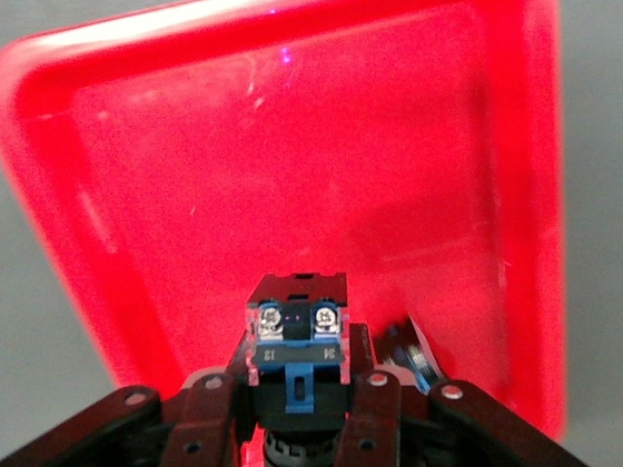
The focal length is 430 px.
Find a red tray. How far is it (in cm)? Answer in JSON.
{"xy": [352, 119], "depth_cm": 22.9}
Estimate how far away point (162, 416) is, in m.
0.111
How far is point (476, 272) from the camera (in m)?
0.269
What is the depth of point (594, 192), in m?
0.260
